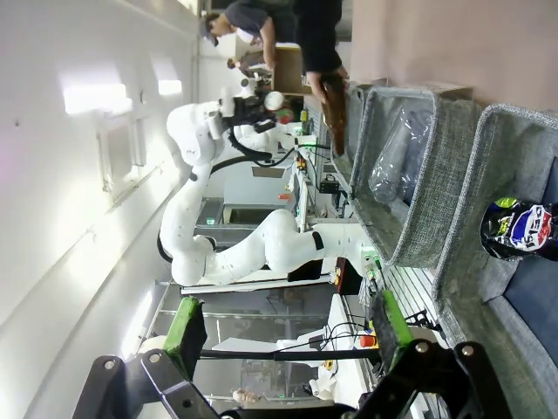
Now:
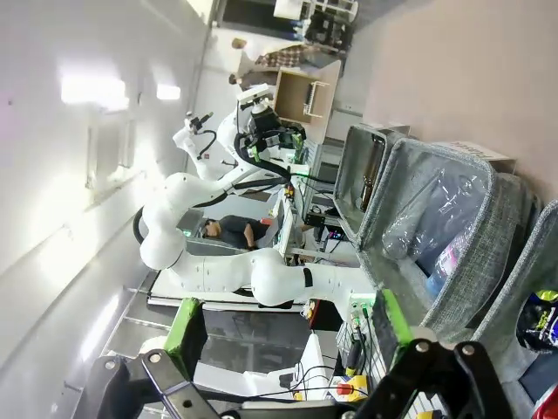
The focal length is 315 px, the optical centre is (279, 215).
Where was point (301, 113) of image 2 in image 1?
[300, 86]
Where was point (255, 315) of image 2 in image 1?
[289, 291]
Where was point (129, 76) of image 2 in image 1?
[128, 78]
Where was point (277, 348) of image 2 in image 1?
[312, 320]
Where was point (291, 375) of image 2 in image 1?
[321, 337]
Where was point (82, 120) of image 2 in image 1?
[89, 127]
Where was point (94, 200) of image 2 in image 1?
[114, 201]
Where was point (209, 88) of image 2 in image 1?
[210, 76]
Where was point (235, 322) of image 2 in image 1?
[270, 301]
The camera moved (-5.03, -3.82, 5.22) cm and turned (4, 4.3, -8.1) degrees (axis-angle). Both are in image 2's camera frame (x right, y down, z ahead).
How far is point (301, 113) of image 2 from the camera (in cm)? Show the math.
Same point in image 1: (300, 86)
Lens distortion: too large to triangulate
Depth ≈ 241.5 cm
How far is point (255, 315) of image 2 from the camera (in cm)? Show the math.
Same point in image 1: (289, 291)
Lens distortion: small
Without the rotation = (289, 291) rotated by (-4, -4.3, 8.1) degrees = (253, 314)
Parallax in x = 253 − 255 = -2 px, too small to triangulate
Depth ≈ 415.5 cm
